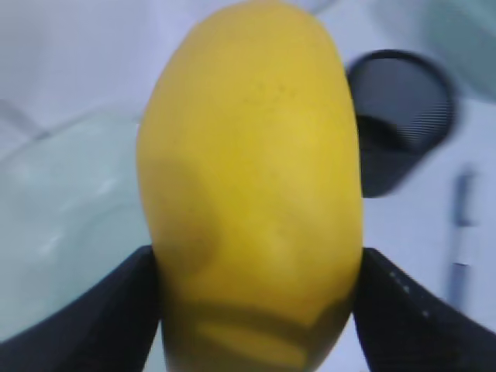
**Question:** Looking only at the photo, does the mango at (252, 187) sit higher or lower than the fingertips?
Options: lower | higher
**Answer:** higher

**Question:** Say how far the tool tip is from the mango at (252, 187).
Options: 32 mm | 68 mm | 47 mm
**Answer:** 47 mm

